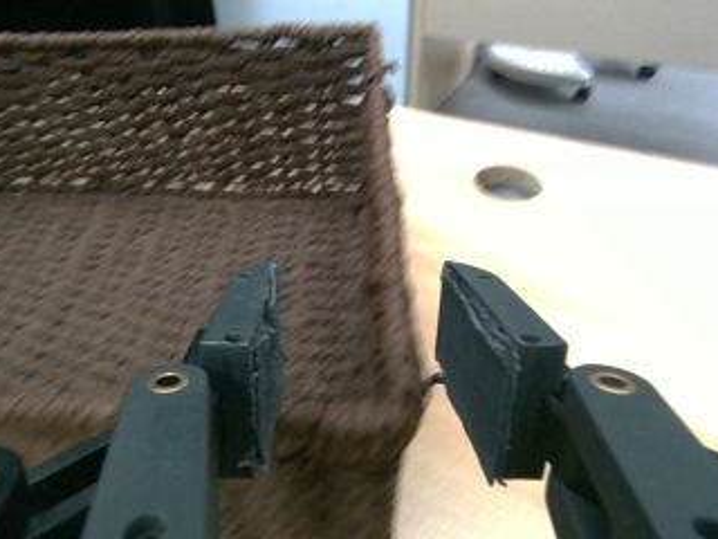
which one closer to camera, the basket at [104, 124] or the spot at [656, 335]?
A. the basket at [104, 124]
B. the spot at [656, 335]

B.

